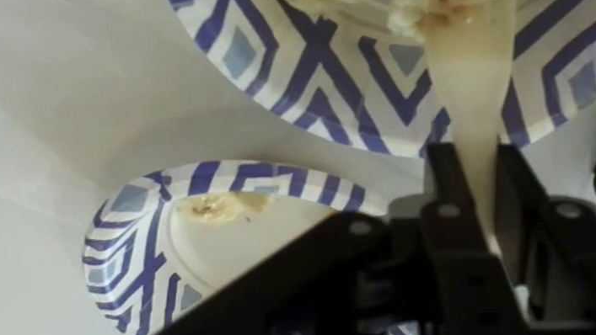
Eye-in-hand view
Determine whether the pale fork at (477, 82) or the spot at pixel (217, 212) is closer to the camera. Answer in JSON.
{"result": "pale fork at (477, 82)"}
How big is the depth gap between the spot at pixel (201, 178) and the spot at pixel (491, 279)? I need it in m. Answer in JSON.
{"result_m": 0.119}
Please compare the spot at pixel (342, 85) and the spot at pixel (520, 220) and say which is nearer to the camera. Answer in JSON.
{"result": "spot at pixel (520, 220)"}
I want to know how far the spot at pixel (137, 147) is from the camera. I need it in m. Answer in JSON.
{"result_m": 0.257}
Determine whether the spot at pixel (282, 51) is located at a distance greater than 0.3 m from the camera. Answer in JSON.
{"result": false}
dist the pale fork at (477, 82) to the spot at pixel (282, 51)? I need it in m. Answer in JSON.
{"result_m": 0.060}
